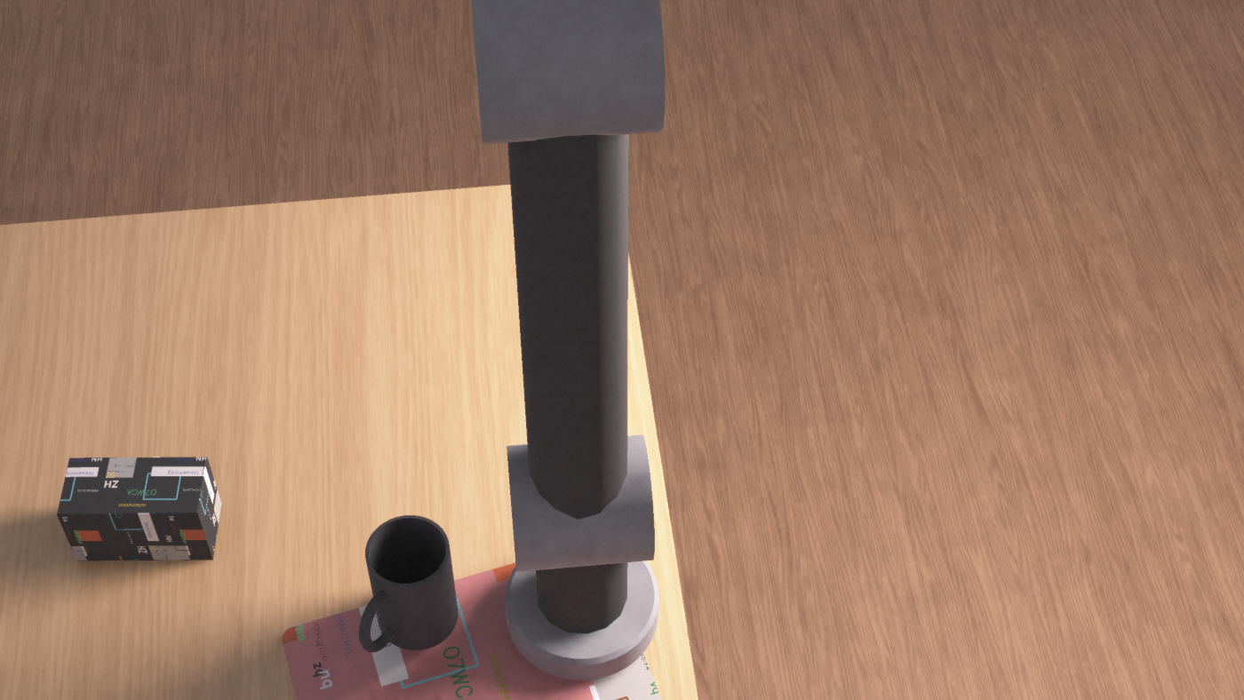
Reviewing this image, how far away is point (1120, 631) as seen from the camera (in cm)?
250.1

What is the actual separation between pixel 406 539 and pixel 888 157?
1.718 m

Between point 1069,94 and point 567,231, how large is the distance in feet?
7.228

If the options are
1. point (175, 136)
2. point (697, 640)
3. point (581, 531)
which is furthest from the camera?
point (175, 136)

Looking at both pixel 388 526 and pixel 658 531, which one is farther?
pixel 658 531

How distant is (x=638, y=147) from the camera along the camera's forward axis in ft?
10.146

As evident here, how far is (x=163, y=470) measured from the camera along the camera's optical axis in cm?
161.0

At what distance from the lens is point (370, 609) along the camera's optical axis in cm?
150.3

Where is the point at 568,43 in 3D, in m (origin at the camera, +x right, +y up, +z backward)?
(-0.032, 0.182, -1.062)

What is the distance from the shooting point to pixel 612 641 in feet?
5.084

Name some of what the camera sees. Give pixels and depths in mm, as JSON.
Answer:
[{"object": "mug", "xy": [412, 604], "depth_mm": 1521}]

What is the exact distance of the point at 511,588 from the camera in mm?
1583

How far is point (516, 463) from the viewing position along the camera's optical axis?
1.428 metres

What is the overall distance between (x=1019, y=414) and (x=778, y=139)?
681 millimetres

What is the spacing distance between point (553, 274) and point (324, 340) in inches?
25.57

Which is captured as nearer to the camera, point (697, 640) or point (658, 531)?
point (658, 531)

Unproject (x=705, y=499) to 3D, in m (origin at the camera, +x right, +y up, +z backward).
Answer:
(0.124, -0.221, -2.636)

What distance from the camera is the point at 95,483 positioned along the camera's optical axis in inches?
63.02
